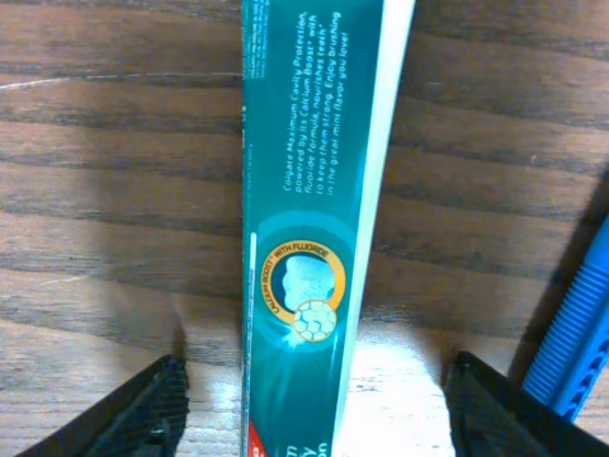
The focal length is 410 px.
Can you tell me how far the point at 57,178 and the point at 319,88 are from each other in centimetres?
5.9

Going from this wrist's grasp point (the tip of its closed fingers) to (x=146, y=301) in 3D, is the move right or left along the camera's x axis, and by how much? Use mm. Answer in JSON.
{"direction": "left", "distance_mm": 35}

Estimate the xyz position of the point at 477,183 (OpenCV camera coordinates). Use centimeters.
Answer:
(3.6, -0.9, 8.4)

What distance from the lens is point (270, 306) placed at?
2.81 inches

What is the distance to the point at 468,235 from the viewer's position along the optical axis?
0.087 m

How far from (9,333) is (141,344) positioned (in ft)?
0.100

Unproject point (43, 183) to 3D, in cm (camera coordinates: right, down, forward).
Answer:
(-5.4, -0.9, 8.5)

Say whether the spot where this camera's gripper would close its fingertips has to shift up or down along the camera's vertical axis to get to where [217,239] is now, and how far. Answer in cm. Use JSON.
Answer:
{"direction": "up", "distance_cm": 3.2}

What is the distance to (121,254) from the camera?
8.9cm

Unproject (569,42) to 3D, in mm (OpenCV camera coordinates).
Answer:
(50, -35, 77)

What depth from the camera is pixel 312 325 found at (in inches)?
2.80

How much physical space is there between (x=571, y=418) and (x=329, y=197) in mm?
74

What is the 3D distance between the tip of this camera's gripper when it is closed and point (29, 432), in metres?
0.070

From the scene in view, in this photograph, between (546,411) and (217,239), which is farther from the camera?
(217,239)

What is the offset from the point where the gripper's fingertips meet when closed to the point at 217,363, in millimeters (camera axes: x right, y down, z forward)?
(-20, -2, 1)

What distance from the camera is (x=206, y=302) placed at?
9.2cm

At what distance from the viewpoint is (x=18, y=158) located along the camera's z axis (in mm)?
84

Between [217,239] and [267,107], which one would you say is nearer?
[267,107]

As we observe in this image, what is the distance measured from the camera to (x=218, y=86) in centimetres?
8.0

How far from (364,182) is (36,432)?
10.2 cm

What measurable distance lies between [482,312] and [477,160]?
34 mm

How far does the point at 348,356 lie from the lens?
0.241 ft

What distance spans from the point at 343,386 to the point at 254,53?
0.059 meters

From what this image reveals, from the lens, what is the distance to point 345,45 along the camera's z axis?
0.062 m

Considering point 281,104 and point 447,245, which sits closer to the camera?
point 281,104
